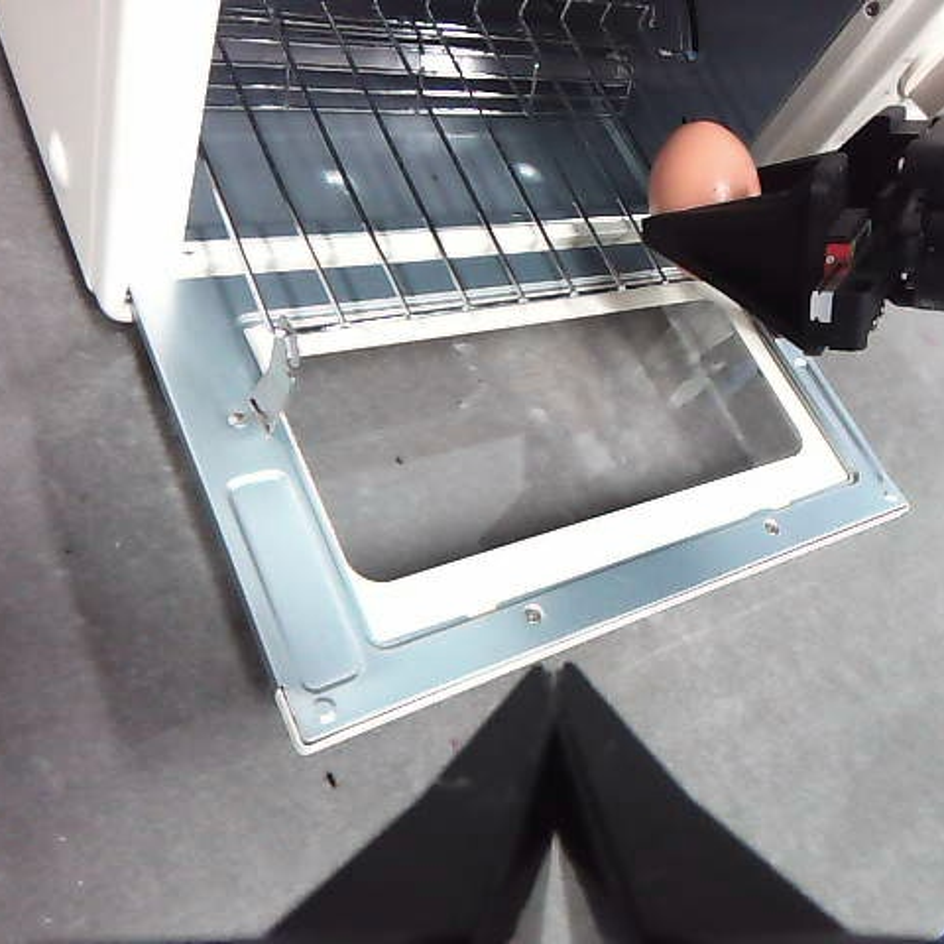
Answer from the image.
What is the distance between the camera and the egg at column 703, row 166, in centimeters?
37.0
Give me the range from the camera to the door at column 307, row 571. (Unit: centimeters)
27.3
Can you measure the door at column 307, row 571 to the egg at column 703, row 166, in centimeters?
23.0
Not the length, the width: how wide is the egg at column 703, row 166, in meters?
0.042
